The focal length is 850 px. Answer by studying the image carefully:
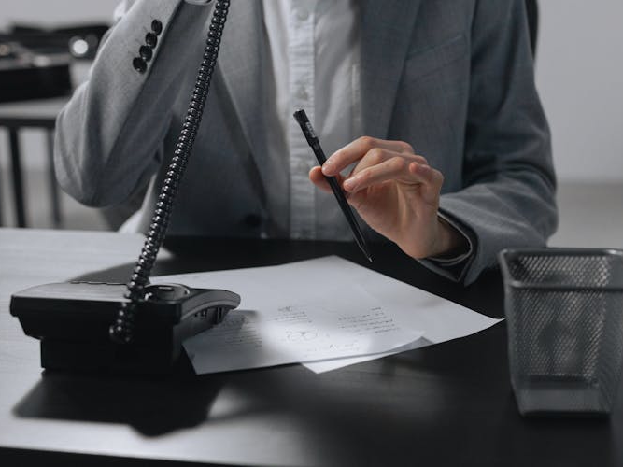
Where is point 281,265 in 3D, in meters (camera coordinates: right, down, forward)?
(-0.03, 0.04, 0.97)

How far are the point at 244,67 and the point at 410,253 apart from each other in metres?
0.43

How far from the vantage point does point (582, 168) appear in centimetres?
445

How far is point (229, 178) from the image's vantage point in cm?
120

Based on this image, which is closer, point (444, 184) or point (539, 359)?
point (539, 359)

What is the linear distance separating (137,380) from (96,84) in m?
0.51

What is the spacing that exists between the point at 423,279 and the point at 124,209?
0.73m

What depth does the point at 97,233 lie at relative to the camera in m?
1.12

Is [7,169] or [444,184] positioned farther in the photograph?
[7,169]

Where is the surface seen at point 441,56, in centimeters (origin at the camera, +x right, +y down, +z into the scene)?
(18, -25, 119)

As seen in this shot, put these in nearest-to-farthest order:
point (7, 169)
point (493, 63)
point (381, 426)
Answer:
point (381, 426) → point (493, 63) → point (7, 169)

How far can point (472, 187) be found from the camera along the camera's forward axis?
1.11m

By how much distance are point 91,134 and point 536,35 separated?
2.58ft

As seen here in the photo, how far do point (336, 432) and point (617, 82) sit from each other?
4.17 meters

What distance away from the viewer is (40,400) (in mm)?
632

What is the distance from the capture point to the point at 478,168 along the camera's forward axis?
48.6 inches

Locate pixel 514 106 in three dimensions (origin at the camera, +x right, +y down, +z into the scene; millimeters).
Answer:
(282, -176, 1190)

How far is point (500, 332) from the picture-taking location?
771 mm

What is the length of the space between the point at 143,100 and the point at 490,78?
492 mm

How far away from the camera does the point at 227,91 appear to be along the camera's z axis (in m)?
1.19

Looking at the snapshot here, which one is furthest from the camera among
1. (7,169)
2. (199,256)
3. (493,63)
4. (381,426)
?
(7,169)

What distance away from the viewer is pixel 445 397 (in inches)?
25.0
